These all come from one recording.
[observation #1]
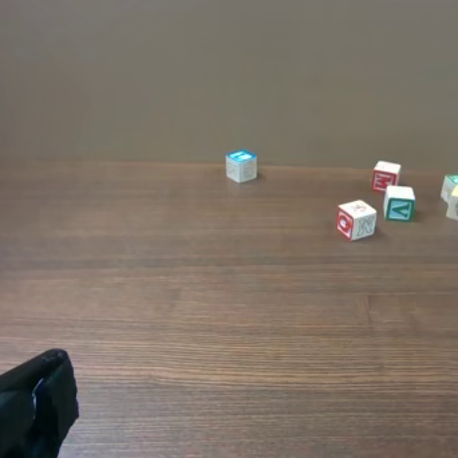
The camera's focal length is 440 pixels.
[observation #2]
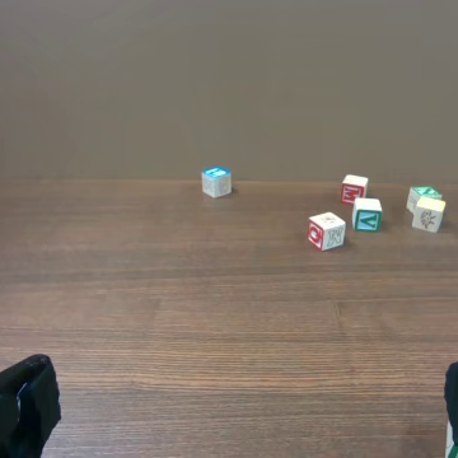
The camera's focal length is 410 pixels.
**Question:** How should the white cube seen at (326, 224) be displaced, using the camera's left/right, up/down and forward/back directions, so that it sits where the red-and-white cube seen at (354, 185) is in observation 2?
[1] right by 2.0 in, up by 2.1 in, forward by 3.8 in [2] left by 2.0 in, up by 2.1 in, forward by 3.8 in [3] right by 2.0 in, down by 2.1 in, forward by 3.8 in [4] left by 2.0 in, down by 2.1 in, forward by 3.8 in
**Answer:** [1]

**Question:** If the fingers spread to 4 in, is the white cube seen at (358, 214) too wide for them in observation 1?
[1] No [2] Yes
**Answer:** [1]

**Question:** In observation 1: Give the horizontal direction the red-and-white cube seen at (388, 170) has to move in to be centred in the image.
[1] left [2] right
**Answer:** [1]

